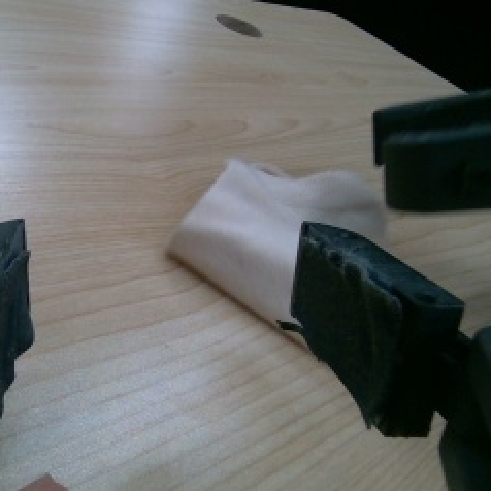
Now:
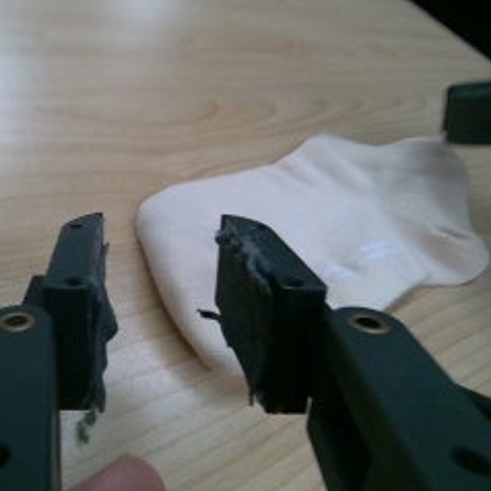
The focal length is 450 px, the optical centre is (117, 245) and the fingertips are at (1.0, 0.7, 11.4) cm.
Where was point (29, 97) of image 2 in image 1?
[18, 114]
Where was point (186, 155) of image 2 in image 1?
[163, 162]
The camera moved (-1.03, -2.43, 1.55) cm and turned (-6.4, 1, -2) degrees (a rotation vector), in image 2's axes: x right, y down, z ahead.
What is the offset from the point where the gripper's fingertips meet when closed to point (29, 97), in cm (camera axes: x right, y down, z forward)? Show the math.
Match in image 1: (18, 114)
Lens distortion: small
Without the rotation = (18, 114) rotated by (6.4, -1, 2) degrees = (11, 53)
Parallax in y = 53 - 97 = -44 px
Pixels from centre = 53 - 245 = -192 px
Depth = (focal length * move down - pixels from centre * move ahead) / parallax = (450 * (-2.43) - (-192) * 1.55) / (-44) = (-1093.5 - (-297.6)) / (-44) = -795.9 / (-44) = 18.1 cm
Right of the camera = (x - centre x) * depth / focal length = (29 - 117) * 18.1 / 450 = -3.5 cm
Down from the camera = (y - centre y) * depth / focal length = (97 - 245) * 18.1 / 450 = -6.0 cm
Offset = (right, down, depth) - fingertips = (-3.5, -6.0, 18.1) - (1.0, 0.7, 11.4) = (-4.5, -6.7, 6.7) cm
If I closed now, would that point be between the fingertips? no
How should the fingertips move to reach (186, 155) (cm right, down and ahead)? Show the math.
Match in image 1: (163, 162)
Lens distortion: small
Without the rotation = (163, 162) rotated by (6.4, -1, 2) degrees = (160, 110)
Parallax in y = 110 - 155 = -45 px
Pixels from centre = 110 - 245 = -135 px
Depth = (focal length * move down - pixels from centre * move ahead) / parallax = (450 * (-2.43) - (-135) * 1.55) / (-45) = (-1093.5 - (-209.25)) / (-45) = -884.25 / (-45) = 19.6 cm
Right of the camera = (x - centre x) * depth / focal length = (186 - 117) * 19.6 / 450 = 3.0 cm
Down from the camera = (y - centre y) * depth / focal length = (155 - 245) * 19.6 / 450 = -3.9 cm
Offset = (right, down, depth) - fingertips = (3.0, -3.9, 19.6) - (1.0, 0.7, 11.4) = (2.0, -4.6, 8.2) cm
If I closed now, would that point be between the fingertips? no
